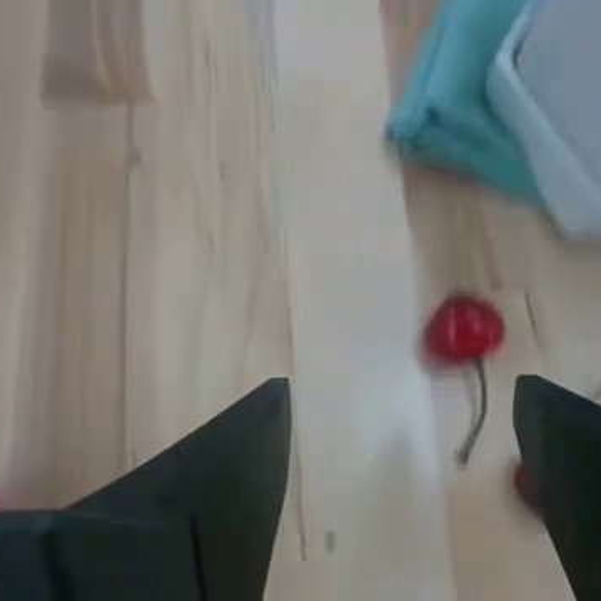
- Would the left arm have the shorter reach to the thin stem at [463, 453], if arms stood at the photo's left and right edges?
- No.
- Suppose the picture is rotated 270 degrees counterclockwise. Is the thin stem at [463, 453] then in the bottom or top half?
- Bottom.
